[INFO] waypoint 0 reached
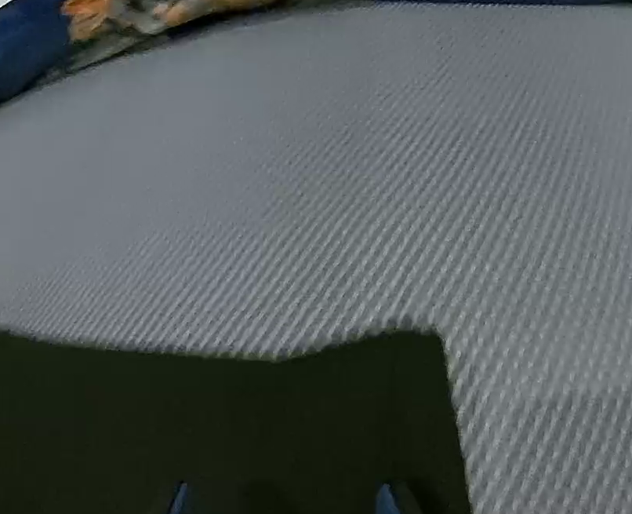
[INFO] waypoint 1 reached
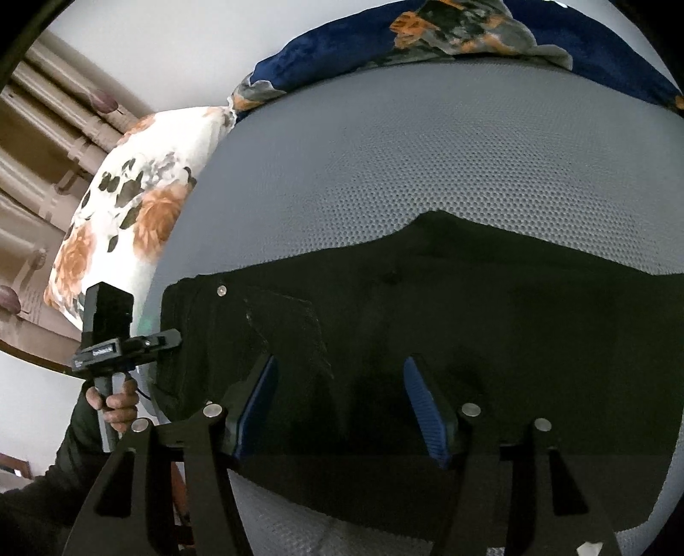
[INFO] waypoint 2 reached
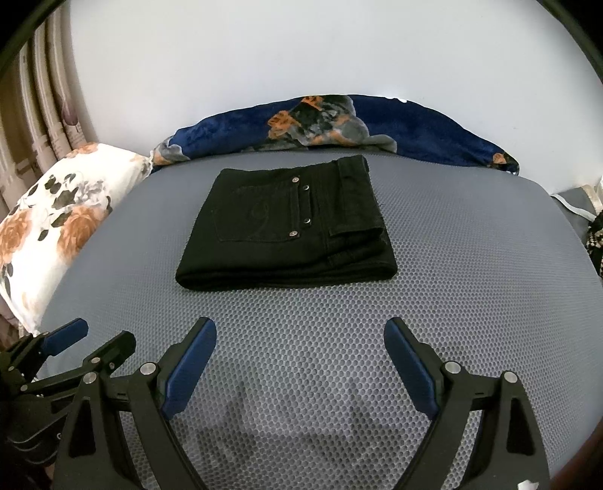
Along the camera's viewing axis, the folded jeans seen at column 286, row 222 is 27.4 cm out.
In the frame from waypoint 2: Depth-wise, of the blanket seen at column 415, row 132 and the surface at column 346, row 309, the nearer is the surface at column 346, row 309.
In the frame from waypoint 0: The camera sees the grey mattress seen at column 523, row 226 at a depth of 19.5 cm.
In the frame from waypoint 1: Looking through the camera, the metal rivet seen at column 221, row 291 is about 23.1 cm away.
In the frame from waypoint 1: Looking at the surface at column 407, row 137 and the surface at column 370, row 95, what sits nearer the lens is the surface at column 407, row 137.
